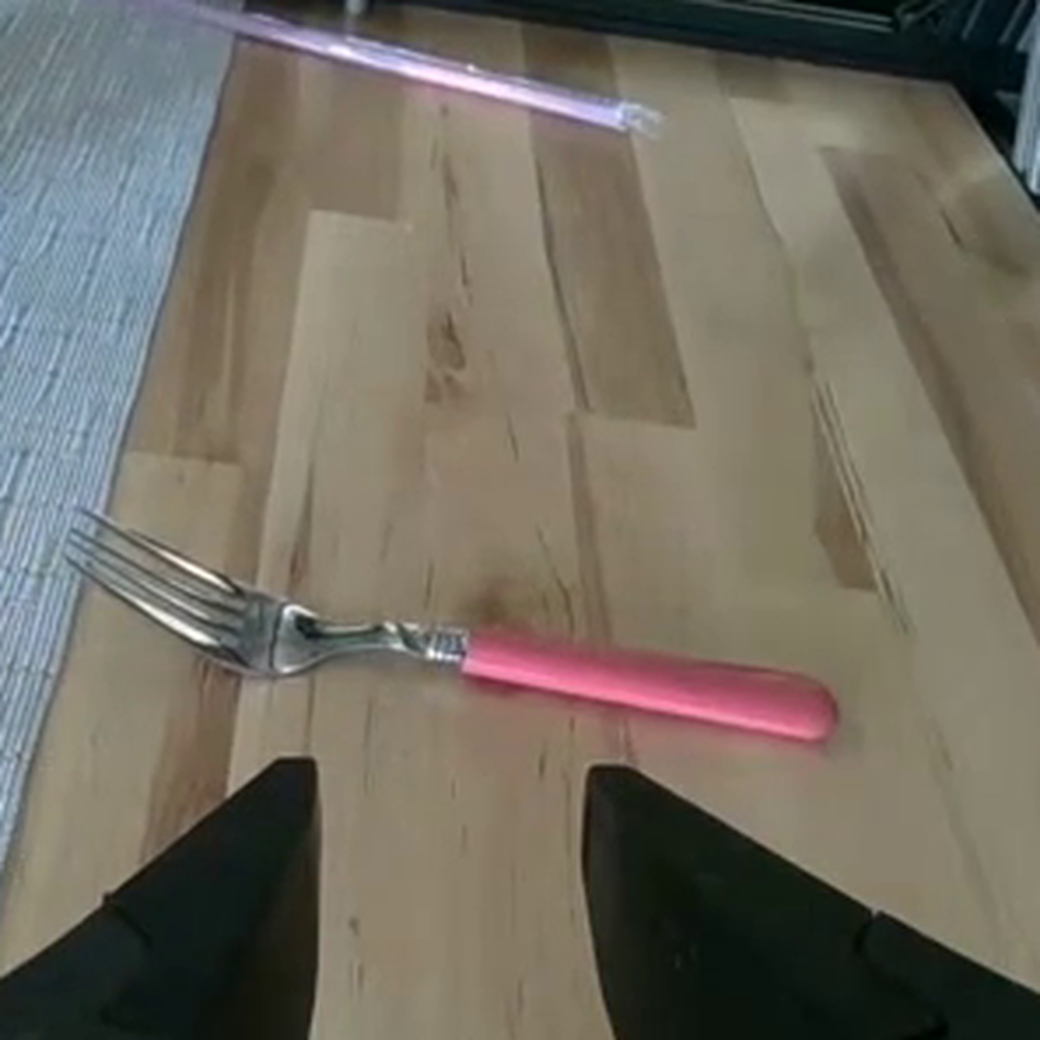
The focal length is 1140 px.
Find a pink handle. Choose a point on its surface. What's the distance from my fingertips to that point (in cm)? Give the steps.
Where the fingertips would meet: pixel (474, 830), depth ≈ 11.0 cm
Pink handle: pixel (737, 698), depth ≈ 28.3 cm
Ahead = object depth - fingertip depth = 28.3 - 11.0 = 17.3 cm
Right of the fingertips ≈ 8.2 cm
Down from the fingertips ≈ -0.2 cm
Straight-line distance = √(ahead² + right² + down²) = √(17.3² + 8.2² + (-0.2)²) = 19.1 cm
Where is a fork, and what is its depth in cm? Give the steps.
Position in the image: (239, 621)
Edges: (80, 573), (814, 741)
Size in the image = √((814 - 80)² + (741 - 573)²) = 753 px
Physical size ≈ 19.3 cm
Depth = focal length · physical size / size in the image = 1140 · 19.3 / 753 = 29.2 cm
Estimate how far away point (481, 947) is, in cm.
24.1
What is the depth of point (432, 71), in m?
0.513
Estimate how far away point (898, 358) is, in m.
0.408
